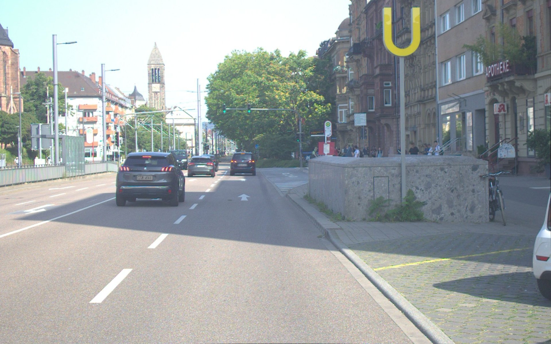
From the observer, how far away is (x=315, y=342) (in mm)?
7885

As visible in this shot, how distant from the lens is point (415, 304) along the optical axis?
9.74 meters

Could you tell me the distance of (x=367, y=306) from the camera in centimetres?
988

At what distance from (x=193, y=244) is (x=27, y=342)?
28.7 ft

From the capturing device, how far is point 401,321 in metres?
8.96

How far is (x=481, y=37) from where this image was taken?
184 ft

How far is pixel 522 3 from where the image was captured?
154ft

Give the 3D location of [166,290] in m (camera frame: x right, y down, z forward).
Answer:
(-1.20, 1.36, 11.00)

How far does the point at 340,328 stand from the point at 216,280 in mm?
3487

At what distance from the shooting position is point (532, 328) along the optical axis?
27.6 ft

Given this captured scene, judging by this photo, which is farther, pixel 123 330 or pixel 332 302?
pixel 332 302

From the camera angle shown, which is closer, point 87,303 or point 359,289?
point 87,303

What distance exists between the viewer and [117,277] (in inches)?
470

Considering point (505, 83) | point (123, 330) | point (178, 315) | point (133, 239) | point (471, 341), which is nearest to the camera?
point (471, 341)

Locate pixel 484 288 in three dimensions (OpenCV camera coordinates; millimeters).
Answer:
(2330, 1322, 10876)

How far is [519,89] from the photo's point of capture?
46707mm

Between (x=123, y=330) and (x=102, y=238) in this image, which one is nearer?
(x=123, y=330)

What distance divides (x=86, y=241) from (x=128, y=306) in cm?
739

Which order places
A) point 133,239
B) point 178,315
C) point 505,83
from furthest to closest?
point 505,83, point 133,239, point 178,315

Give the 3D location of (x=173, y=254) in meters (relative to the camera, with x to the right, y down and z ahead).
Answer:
(-1.51, 1.29, 14.87)

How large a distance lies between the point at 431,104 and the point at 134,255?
57.9 metres

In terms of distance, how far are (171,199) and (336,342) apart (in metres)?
20.9

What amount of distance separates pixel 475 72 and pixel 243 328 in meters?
52.6
